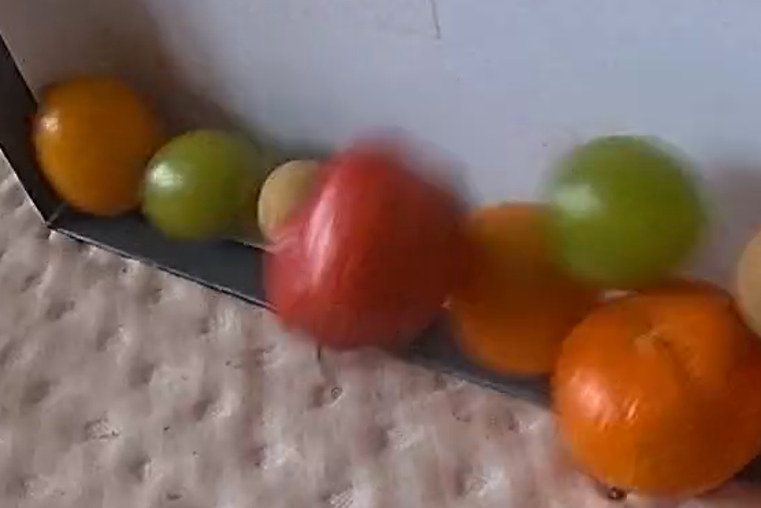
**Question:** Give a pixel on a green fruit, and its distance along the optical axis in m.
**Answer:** (199, 180), 0.223 m

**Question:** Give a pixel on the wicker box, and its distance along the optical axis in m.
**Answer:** no wicker box in view

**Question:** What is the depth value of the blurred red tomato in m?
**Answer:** 0.187 m

